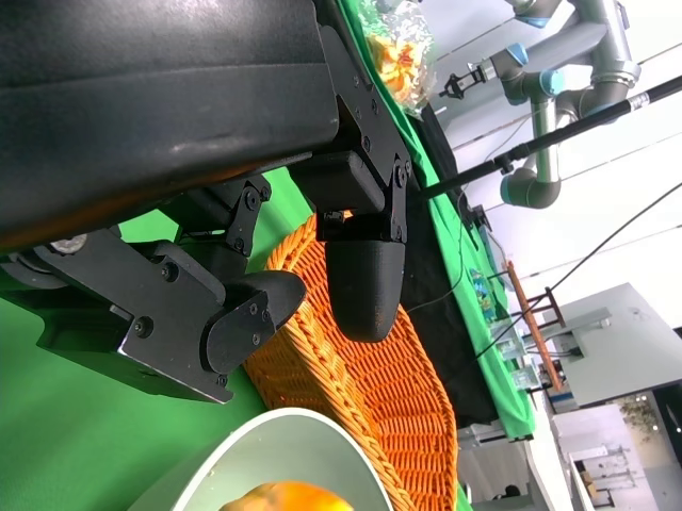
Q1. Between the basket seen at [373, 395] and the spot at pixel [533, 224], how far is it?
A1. About 149 centimeters, straight-line.

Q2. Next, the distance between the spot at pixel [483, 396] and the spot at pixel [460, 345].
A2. Somewhere around 16 centimeters.

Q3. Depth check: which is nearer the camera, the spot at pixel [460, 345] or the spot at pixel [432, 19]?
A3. The spot at pixel [460, 345] is closer to the camera.

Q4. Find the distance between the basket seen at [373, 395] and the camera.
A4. Somewhere near 47 centimeters.

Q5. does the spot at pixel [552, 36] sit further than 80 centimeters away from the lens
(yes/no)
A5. yes

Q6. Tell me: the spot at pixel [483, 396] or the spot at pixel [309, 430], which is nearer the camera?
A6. The spot at pixel [309, 430] is nearer the lens.

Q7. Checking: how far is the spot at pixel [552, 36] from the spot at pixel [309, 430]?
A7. I'd say 147 centimeters.

